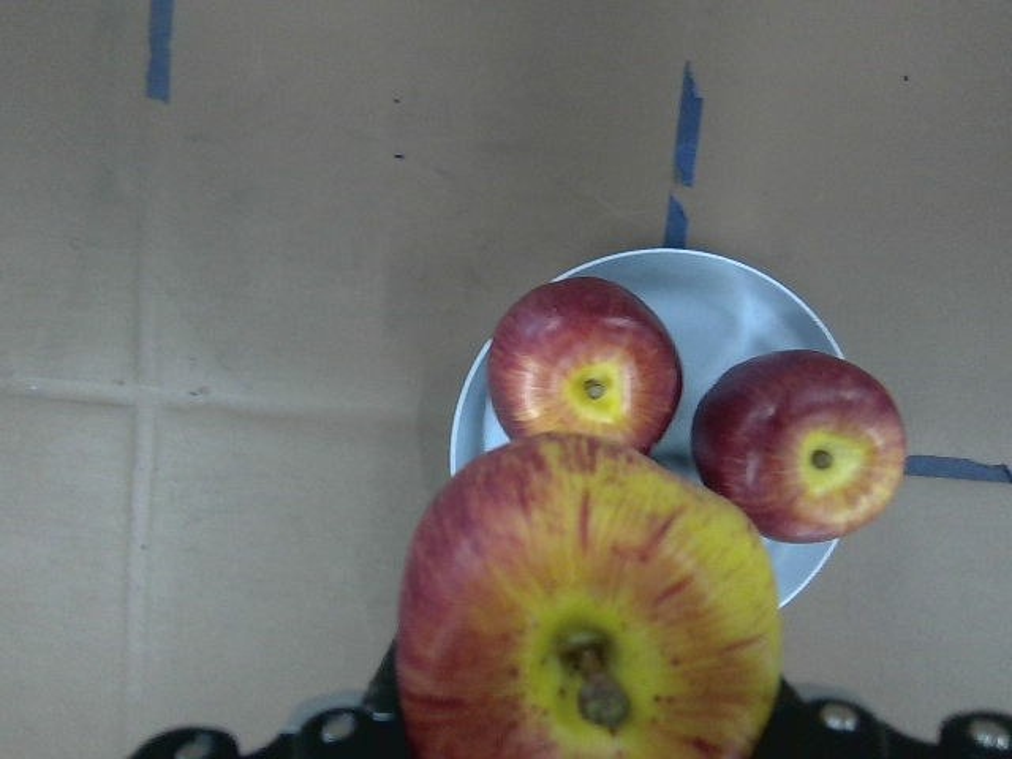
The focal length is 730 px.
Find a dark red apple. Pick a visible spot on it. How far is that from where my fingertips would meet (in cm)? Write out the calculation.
Where the fingertips would meet: at (563, 646), depth: about 16.0 cm
Dark red apple: at (799, 438), depth: about 27.0 cm
Forward = object depth - fingertip depth = 27.0 - 16.0 = 11.0 cm
Right of the fingertips: about 9.5 cm
Down from the fingertips: about -3.7 cm
Distance = sqrt(forward^2 + right^2 + down^2) = sqrt(11.0^2 + 9.5^2 + (-3.7)^2) = 15.0 cm
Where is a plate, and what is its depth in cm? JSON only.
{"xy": [725, 312], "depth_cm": 33.0}
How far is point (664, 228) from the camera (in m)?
0.332
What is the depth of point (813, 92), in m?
0.325
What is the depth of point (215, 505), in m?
0.348
